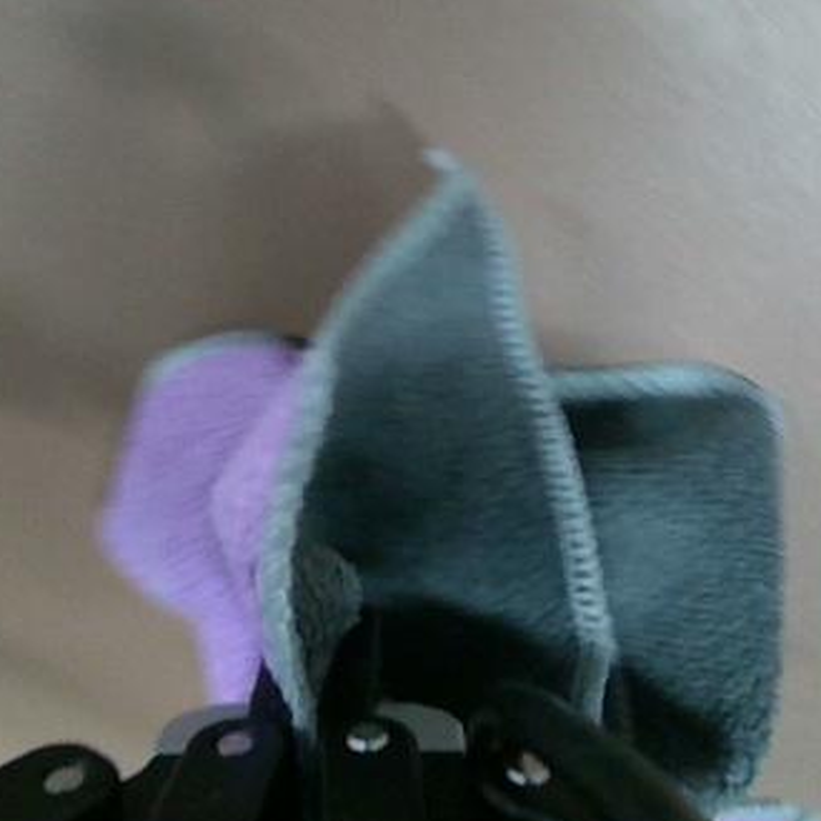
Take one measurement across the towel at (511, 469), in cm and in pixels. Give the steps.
True size: about 13.3 cm
Endpoints: (137, 394), (778, 523)
Size in the image = sqrt((778 - 137)^2 + (523 - 394)^2) = 654 px
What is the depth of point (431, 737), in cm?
12.7
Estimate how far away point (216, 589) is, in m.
0.200
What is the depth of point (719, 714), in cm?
18.2
